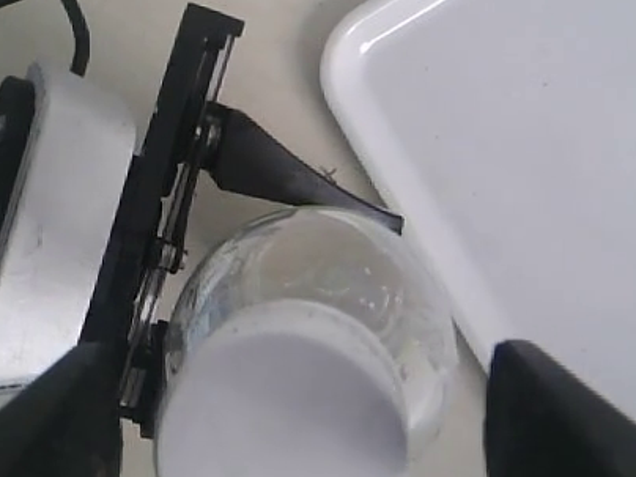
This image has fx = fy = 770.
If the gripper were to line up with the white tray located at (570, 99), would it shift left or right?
right

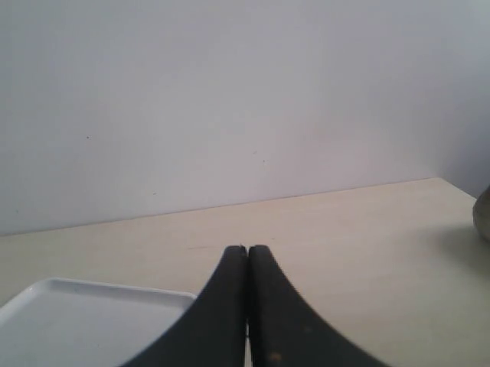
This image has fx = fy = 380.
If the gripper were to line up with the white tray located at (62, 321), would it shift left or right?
left

